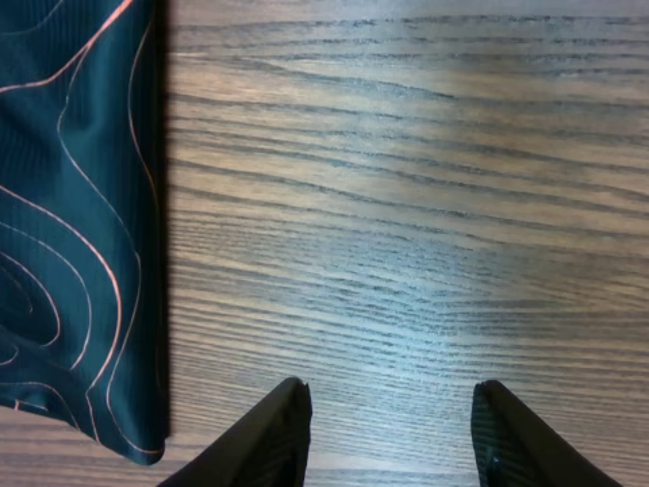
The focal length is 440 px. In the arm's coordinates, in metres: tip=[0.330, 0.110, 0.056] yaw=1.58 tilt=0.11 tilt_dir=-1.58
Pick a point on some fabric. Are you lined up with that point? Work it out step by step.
Fabric: pixel (61, 168)
Where the gripper would land: (410, 265)
Offset right in the image ≈ -0.117 m
Offset up in the image ≈ 0.033 m
Image right, in the arm's axes = (cos(yaw), sin(yaw)) = (cos(1.58), sin(1.58)) = (-0.009, 1.000)
Image up, in the arm's axes = (-sin(yaw), cos(yaw)) = (-1.000, -0.009)
Move = offset right × image right + offset up × image up = -0.117 × (-0.009, 1.000) + 0.033 × (-1.000, -0.009) = (-0.032, -0.117) m
Target = tip + move = (0.330, 0.110) + (-0.032, -0.117) = (0.298, -0.007) m
Distance to move = √((-0.032)² + (-0.117)²) = 0.121 m
Lined up (within 0.02 m)? 0.121 ≥ 0.02, so no
